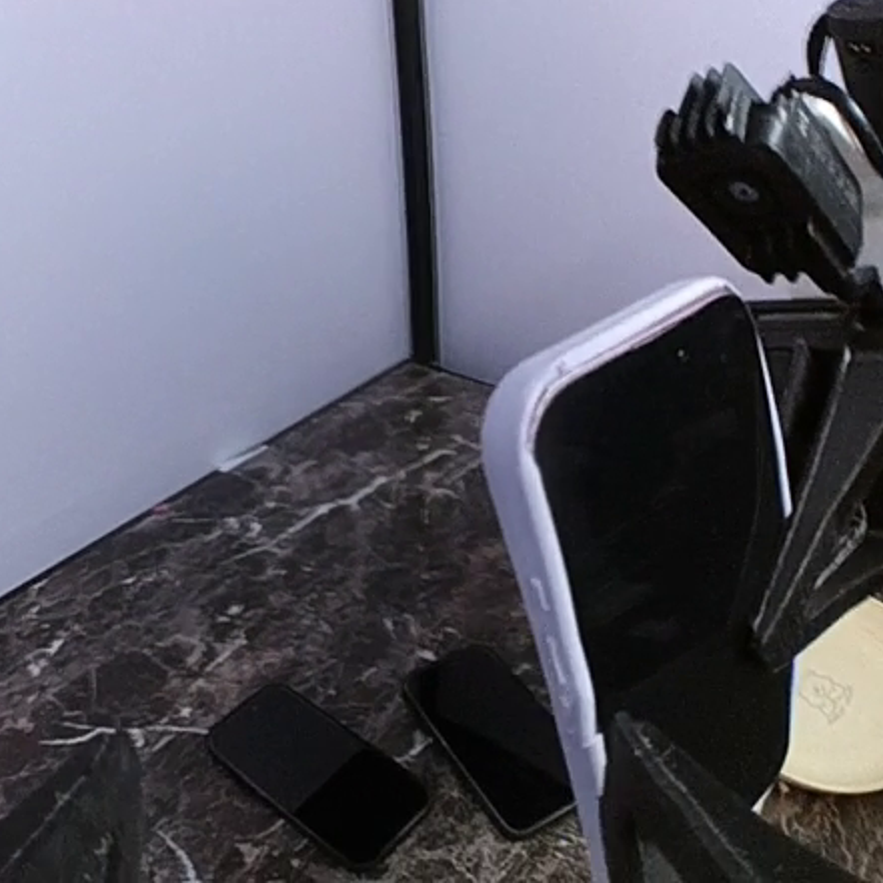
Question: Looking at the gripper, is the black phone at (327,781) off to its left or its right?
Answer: Left.

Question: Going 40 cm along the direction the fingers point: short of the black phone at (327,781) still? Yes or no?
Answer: No.

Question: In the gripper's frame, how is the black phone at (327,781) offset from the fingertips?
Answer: Left by 2.4 cm, down by 29.0 cm, forward by 19.9 cm.

